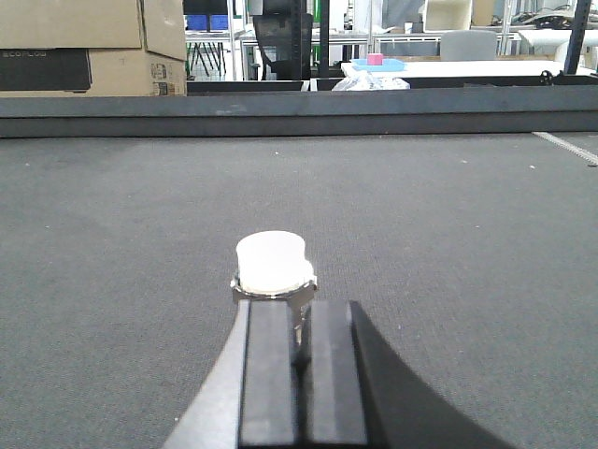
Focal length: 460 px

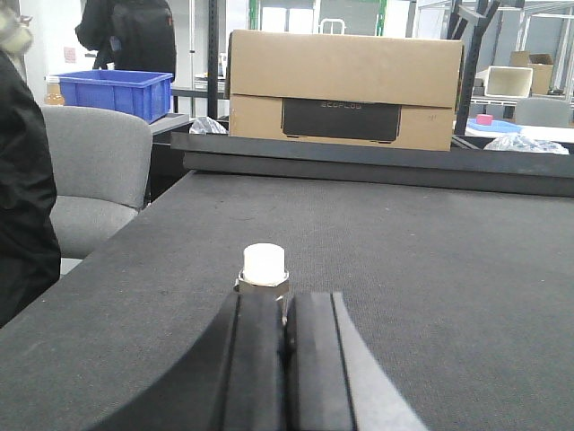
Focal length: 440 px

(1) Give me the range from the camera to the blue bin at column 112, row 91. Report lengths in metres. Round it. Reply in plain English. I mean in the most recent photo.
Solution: That's 1.30 m.
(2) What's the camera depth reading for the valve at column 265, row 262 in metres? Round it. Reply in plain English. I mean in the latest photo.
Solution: The camera is 0.39 m from the valve at column 265, row 262.
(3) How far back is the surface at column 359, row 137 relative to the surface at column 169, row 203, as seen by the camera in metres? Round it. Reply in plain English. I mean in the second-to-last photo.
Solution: The surface at column 359, row 137 is 0.27 m farther back.
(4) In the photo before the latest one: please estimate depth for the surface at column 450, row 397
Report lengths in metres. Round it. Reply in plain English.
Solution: Somewhere near 0.29 m.
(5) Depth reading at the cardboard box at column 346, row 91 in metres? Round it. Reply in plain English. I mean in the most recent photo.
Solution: Approximately 0.86 m.
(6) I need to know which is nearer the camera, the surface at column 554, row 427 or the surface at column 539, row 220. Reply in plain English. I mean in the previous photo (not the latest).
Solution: The surface at column 554, row 427 sits closer.
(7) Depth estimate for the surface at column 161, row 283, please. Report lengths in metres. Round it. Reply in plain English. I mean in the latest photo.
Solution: Somewhere near 0.47 m.
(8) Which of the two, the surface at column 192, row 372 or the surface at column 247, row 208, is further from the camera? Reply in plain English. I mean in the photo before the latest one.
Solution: The surface at column 247, row 208, I'd say.
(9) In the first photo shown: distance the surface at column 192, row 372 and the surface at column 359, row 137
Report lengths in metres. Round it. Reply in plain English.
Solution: Approximately 0.63 m.
